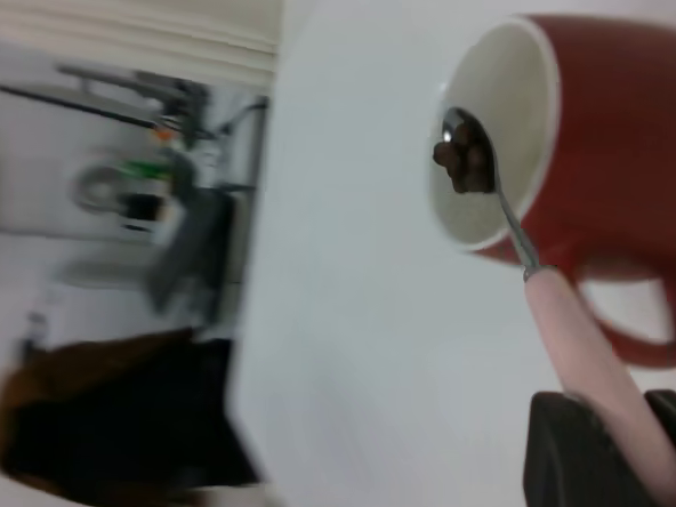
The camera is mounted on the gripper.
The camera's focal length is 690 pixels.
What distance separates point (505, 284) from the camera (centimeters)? 37.0 cm
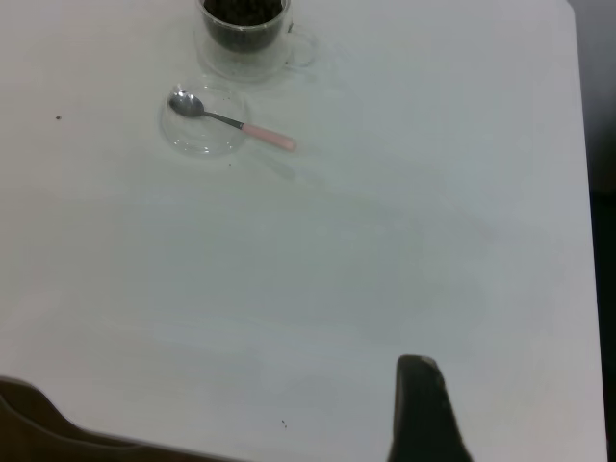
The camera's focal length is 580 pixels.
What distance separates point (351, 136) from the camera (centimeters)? 57.9 cm
